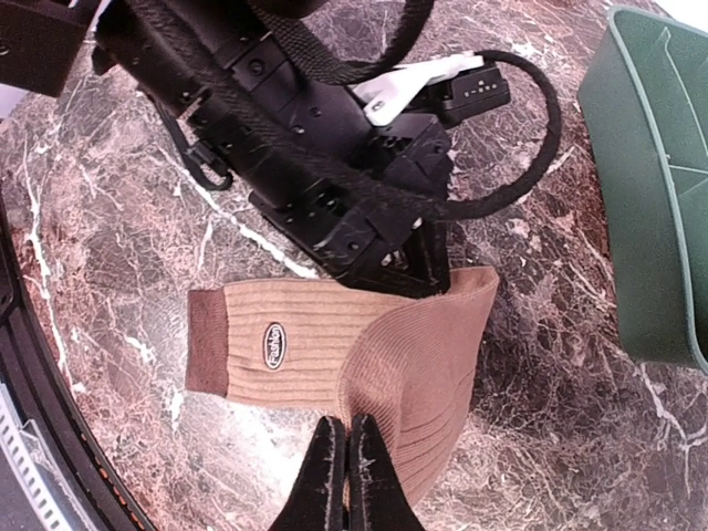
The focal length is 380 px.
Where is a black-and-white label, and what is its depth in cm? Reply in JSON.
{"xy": [273, 342], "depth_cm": 22.8}
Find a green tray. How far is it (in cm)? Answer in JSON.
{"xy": [643, 96], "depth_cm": 14.9}
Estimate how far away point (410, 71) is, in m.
0.15
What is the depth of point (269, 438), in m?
0.21
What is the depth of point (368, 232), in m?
0.13
